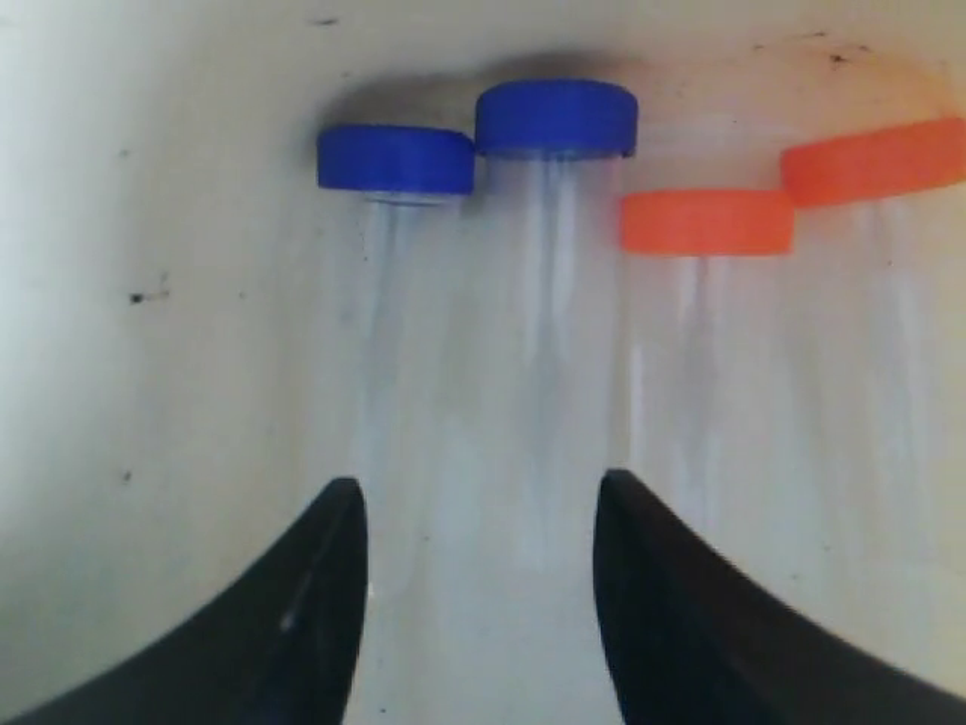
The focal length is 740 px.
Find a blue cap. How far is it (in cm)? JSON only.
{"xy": [394, 159], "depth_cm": 14.7}
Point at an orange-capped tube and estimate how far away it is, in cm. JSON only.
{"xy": [689, 222], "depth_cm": 16.3}
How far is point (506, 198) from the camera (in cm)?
17.3
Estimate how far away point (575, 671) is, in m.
0.191
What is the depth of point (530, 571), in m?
0.187
